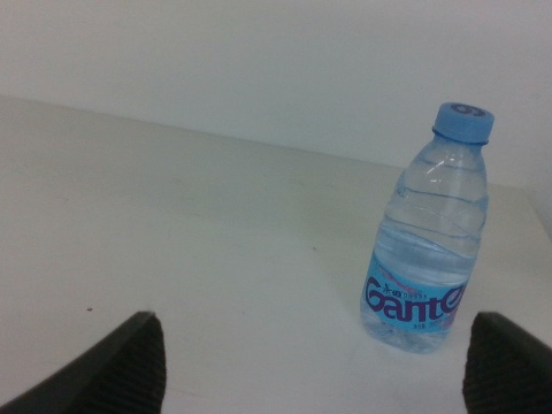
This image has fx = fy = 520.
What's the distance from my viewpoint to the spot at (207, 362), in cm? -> 33 centimeters
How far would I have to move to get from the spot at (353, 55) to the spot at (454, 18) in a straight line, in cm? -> 11 centimeters
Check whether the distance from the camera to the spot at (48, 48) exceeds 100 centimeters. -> No
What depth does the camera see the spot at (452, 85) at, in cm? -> 59 centimeters
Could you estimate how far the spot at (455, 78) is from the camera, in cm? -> 59 centimeters
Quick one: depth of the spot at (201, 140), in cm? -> 63 centimeters
